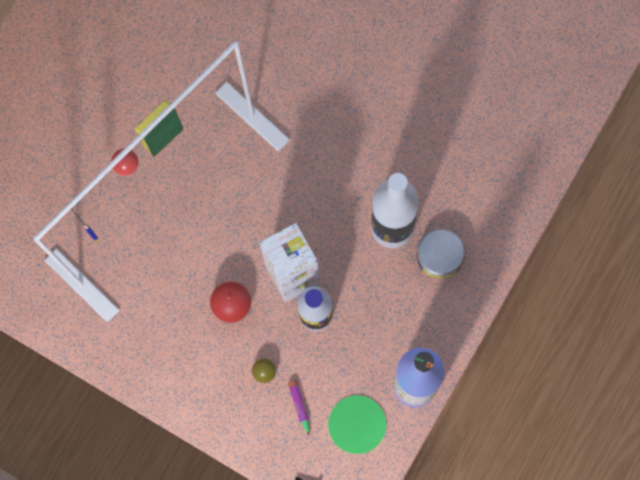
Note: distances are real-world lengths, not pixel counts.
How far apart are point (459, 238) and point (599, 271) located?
0.774m

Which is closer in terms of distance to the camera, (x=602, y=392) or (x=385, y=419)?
(x=385, y=419)

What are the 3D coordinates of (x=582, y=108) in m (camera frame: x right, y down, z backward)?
(0.474, -0.238, -2.507)

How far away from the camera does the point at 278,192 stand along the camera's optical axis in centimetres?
248.5

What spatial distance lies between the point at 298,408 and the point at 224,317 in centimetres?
20.1

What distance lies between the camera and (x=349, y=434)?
238.0cm

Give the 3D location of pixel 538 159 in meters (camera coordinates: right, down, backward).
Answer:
(0.392, -0.144, -2.488)

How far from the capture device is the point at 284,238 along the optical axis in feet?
7.399

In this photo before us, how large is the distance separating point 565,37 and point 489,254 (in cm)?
43.3

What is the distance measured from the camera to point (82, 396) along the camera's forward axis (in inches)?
120.35

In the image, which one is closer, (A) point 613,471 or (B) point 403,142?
(B) point 403,142

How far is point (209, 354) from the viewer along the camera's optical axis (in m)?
2.421

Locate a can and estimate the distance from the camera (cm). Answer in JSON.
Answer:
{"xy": [441, 253], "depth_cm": 241.7}

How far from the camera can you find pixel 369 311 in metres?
2.432

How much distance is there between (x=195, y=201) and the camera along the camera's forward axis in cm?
248.5

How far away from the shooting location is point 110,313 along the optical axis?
243.0 centimetres

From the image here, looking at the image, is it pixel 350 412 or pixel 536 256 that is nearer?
pixel 350 412

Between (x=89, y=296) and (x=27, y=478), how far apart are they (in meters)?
0.754

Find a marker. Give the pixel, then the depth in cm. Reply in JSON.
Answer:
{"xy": [299, 405], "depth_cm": 238.1}
